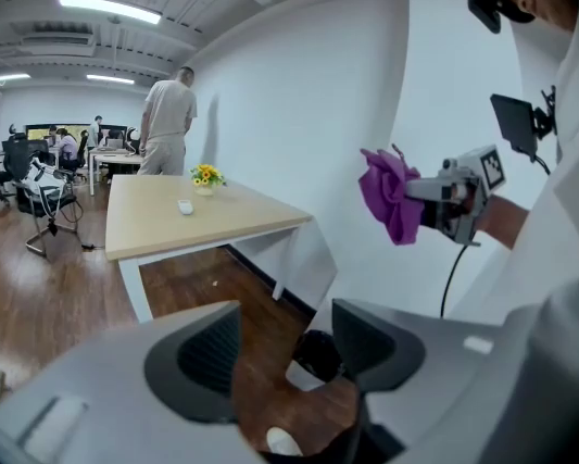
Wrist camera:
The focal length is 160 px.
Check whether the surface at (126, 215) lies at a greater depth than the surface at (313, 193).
No
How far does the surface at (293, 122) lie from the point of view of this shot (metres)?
1.021
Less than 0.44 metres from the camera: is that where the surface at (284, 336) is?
No
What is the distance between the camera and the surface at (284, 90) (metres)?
1.013
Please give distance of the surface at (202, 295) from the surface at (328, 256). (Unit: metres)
0.923
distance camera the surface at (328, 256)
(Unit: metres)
1.031
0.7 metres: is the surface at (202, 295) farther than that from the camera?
Yes
